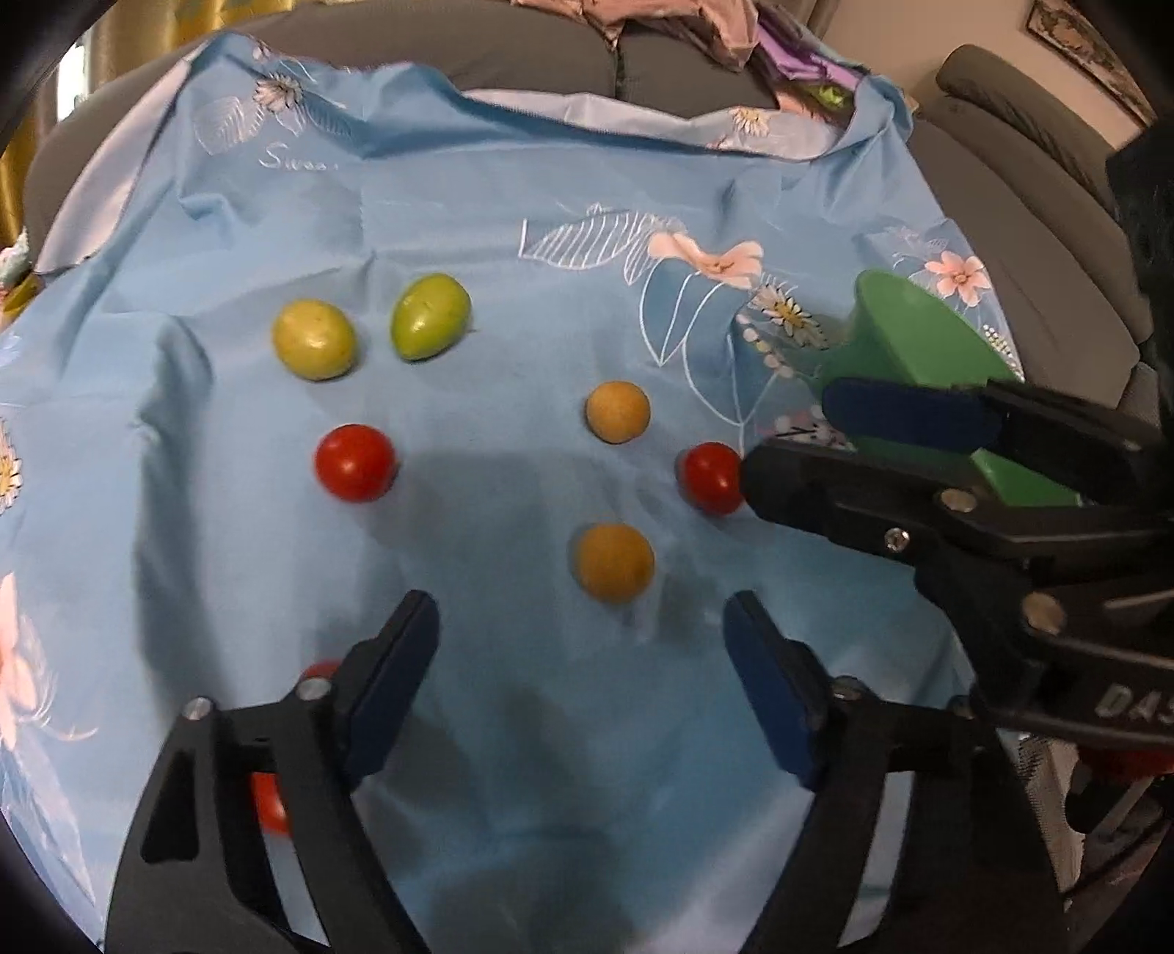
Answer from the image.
**Suppose the tan round fruit at pixel (617, 405) is centered in the frame; which way should the camera turn to center the cherry tomato at pixel (356, 465) instead, left or right?
(a) left (b) right**
a

**If a laser pointer's dot moved from the cherry tomato at pixel (356, 465) to the tan round fruit at pixel (617, 405) on a screen displaying this picture, would it travel left or right?
(a) left (b) right**
b

